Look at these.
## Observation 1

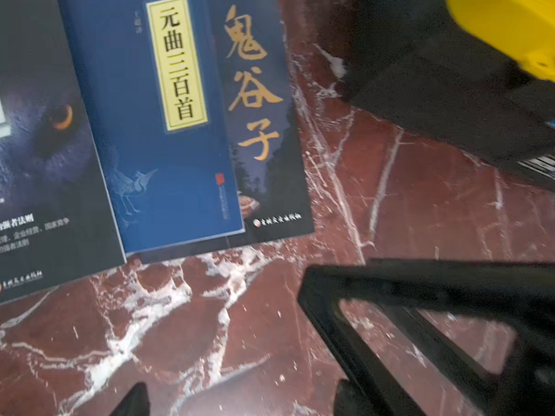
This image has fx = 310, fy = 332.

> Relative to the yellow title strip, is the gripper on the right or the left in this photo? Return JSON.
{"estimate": "right"}
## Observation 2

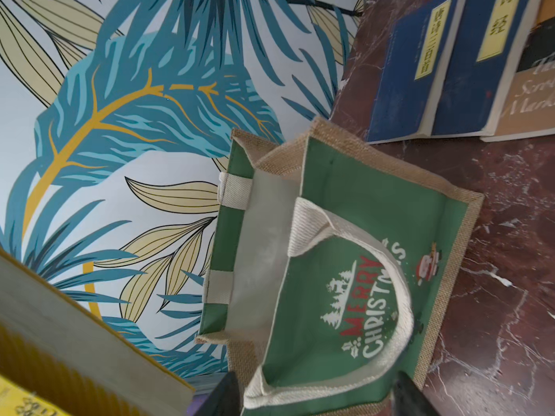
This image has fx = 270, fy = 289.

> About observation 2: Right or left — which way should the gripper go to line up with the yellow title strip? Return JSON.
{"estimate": "right"}
